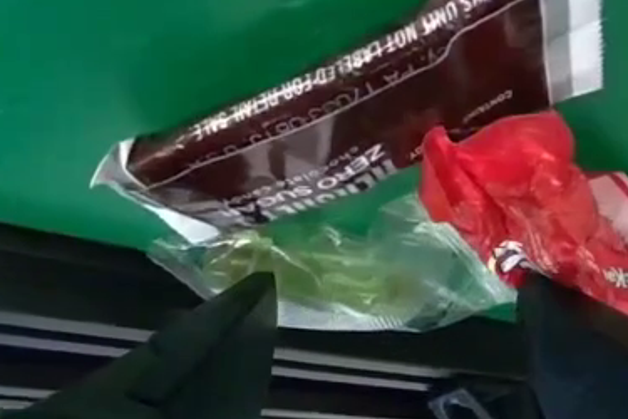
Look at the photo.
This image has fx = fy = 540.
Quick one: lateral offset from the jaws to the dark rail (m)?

0.077 m to the left

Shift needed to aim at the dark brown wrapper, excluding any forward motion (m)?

0.008 m to the left / 0.046 m up

